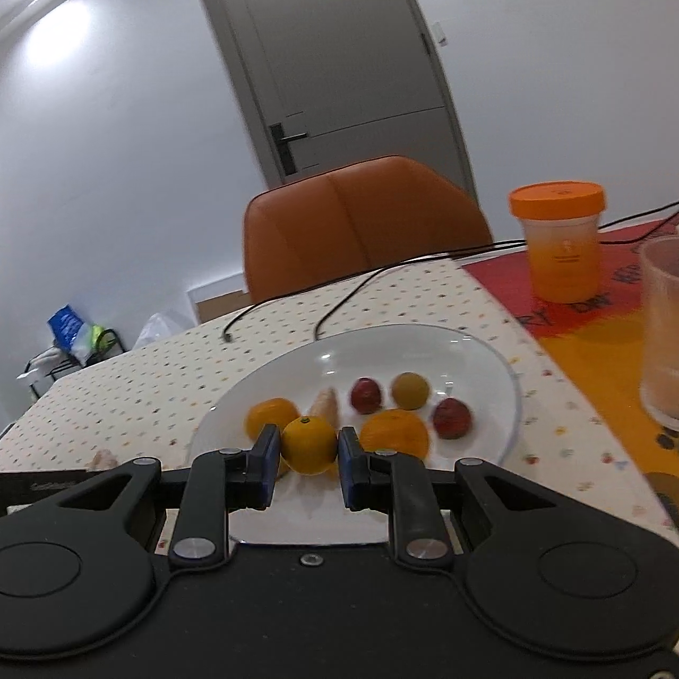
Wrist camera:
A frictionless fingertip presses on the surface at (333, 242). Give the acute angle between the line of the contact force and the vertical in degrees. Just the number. 71
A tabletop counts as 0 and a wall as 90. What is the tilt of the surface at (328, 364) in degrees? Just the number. 42
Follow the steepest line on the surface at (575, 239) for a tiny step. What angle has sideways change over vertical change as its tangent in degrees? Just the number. 5
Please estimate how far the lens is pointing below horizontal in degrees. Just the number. 26
